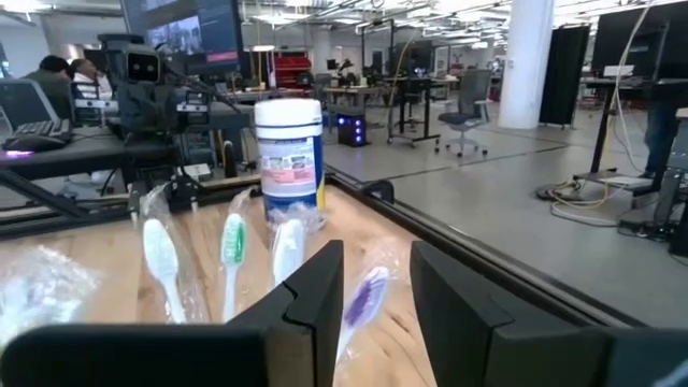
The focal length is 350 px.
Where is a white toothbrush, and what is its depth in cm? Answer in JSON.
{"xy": [290, 237], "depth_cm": 16.6}
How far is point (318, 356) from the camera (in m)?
0.064
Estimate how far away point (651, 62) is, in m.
2.629
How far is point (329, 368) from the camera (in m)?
0.078
